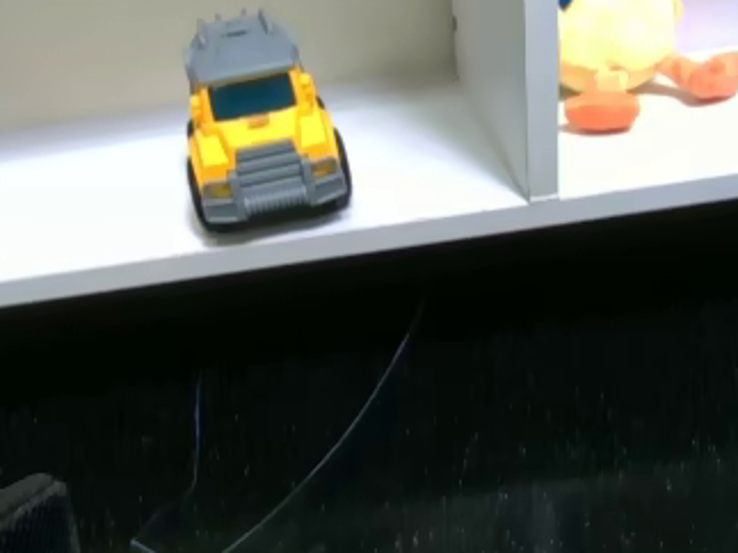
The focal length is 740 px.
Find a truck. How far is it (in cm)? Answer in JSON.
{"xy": [266, 122], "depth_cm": 28.9}
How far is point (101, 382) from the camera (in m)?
0.40
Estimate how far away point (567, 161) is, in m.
0.32
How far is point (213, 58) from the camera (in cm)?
29.8
